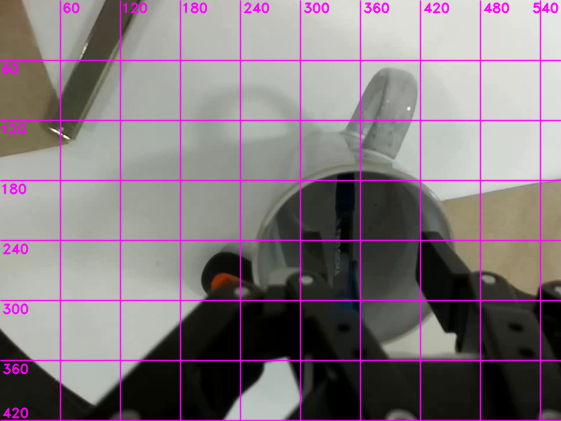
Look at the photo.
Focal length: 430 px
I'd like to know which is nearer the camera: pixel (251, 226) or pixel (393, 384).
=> pixel (393, 384)
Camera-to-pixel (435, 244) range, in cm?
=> 15
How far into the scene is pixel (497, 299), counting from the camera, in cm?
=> 11
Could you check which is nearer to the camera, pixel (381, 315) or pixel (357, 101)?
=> pixel (381, 315)
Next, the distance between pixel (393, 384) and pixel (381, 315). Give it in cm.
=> 15
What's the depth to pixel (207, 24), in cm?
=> 27
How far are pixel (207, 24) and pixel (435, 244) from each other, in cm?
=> 20
